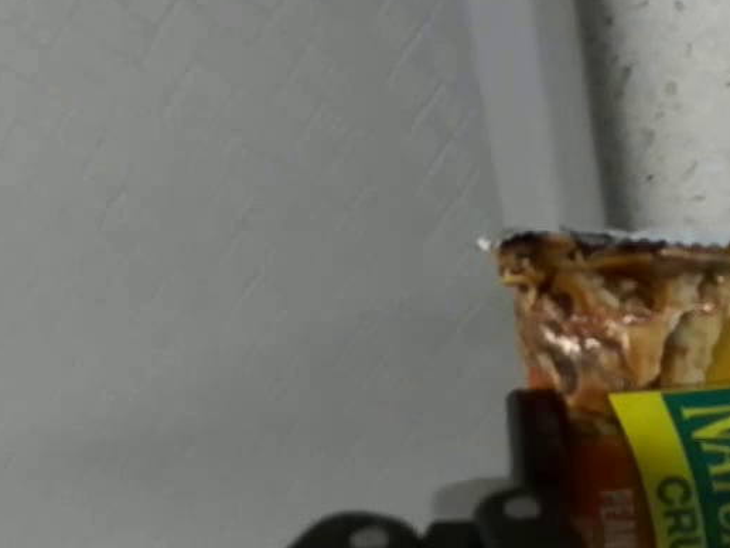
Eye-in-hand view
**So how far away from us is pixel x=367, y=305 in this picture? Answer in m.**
Around 0.23 m

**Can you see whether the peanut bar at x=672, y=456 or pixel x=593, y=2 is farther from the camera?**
Pixel x=593, y=2

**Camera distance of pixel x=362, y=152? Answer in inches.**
Around 9 in

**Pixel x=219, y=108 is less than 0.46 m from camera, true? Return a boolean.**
True

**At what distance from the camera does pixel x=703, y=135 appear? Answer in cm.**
Around 21 cm

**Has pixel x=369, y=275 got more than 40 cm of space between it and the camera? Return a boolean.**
False

